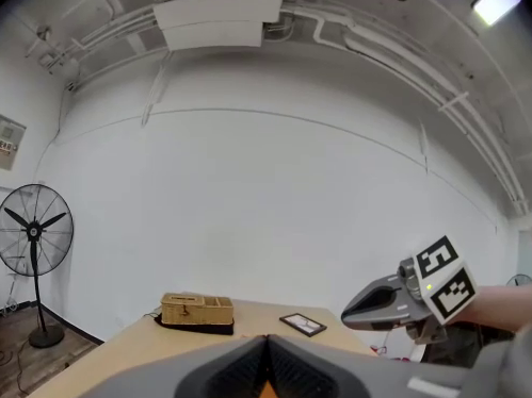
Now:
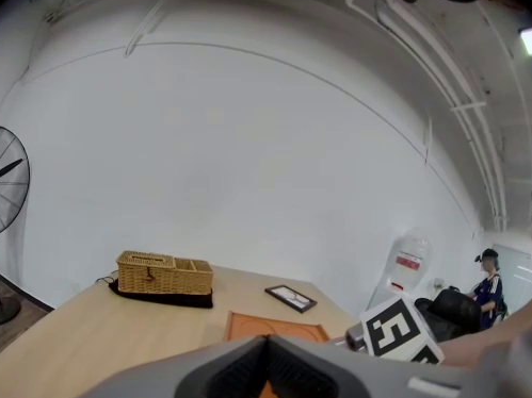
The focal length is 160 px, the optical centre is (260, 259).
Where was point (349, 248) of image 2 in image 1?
[359, 271]
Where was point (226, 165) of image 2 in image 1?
[239, 216]
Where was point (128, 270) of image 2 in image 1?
[169, 308]
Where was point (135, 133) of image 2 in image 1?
[163, 195]
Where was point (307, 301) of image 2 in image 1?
[317, 326]
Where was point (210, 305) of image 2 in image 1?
[231, 333]
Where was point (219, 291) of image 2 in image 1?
[239, 321]
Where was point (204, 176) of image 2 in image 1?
[222, 227]
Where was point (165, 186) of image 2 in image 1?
[192, 238]
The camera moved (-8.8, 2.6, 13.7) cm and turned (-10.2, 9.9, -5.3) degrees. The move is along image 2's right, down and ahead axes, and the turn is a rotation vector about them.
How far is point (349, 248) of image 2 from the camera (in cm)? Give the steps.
Match in image 1: (359, 271)
Lens distortion: too large to triangulate
Depth ≈ 100.2 cm
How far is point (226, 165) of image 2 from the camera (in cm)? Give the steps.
Match in image 1: (239, 216)
Lens distortion: too large to triangulate
Depth ≈ 74.1 cm
